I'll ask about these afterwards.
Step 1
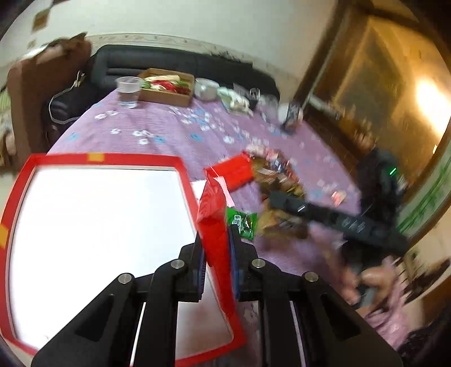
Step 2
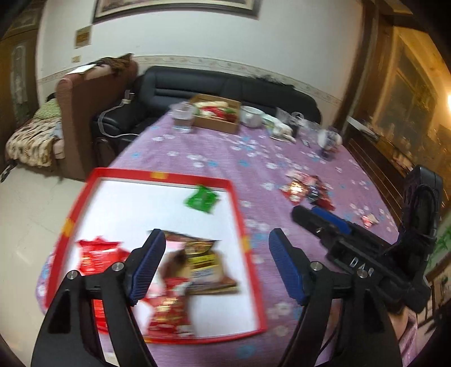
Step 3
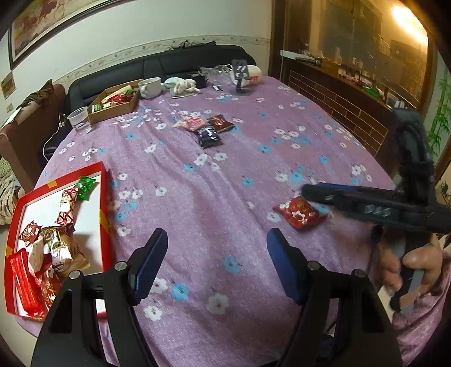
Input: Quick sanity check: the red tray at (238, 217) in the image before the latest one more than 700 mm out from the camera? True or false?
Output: false
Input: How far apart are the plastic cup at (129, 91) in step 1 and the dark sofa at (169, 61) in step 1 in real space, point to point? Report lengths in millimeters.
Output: 1160 mm
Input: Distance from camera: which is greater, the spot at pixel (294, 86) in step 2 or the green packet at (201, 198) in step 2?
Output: the spot at pixel (294, 86) in step 2
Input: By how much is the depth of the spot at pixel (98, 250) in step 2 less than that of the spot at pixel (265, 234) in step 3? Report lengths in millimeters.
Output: 54 mm
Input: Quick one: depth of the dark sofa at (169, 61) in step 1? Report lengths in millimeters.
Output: 1162 mm
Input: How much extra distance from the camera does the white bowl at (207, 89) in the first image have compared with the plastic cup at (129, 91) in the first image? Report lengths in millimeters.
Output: 163 mm
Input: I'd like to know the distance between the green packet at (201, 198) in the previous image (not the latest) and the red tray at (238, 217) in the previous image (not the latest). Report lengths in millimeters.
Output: 70 mm
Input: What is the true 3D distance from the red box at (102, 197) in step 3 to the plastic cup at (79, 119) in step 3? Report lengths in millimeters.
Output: 355 mm
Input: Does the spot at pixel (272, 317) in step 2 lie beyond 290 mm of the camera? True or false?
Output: false
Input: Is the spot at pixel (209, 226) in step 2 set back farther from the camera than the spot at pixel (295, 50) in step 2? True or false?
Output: false
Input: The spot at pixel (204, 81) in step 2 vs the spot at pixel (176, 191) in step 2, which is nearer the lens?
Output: the spot at pixel (176, 191) in step 2
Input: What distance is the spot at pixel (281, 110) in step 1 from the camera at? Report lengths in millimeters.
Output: 627 mm
